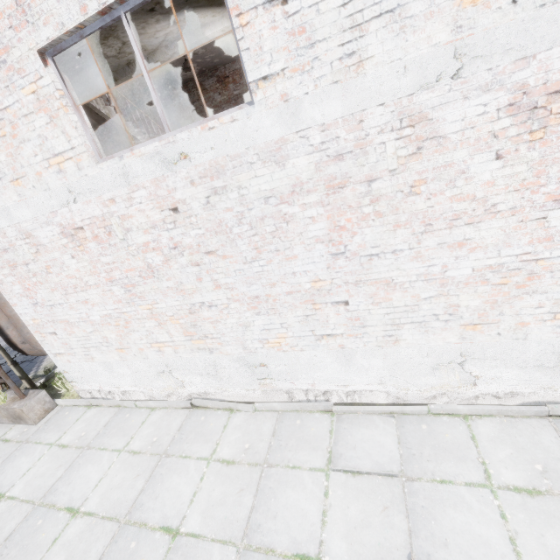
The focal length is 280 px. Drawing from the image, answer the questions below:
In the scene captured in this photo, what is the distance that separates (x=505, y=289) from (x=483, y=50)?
101 inches

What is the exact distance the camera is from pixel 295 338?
4.63 m

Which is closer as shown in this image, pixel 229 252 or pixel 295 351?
pixel 229 252

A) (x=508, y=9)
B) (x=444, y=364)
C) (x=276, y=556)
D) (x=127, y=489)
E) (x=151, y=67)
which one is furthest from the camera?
(x=151, y=67)

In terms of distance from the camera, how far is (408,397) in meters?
4.61

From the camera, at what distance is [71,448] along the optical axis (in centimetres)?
582

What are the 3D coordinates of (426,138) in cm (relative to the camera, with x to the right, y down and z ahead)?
(155, -150, 297)

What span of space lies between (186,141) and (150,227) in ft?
4.76

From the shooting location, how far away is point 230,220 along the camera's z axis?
3951mm

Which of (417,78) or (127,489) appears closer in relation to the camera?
(417,78)

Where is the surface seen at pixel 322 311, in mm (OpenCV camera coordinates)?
(645, 472, 4258)

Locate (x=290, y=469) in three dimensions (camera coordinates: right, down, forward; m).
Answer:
(0.16, 2.85, 4.21)

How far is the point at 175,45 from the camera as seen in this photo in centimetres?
458

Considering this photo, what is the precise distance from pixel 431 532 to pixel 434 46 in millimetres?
5077

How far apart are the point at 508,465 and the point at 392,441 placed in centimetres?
137

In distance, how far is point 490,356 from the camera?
3920 mm

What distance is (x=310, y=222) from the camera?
369 cm

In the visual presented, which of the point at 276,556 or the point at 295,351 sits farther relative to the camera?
the point at 295,351

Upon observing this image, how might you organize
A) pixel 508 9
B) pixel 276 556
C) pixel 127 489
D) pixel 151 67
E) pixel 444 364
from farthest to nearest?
pixel 151 67 → pixel 127 489 → pixel 444 364 → pixel 276 556 → pixel 508 9

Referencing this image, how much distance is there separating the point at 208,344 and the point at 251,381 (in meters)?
1.09

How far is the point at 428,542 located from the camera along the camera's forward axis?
10.2ft

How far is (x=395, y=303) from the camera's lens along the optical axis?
3906mm

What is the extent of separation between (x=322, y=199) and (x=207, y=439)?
462cm
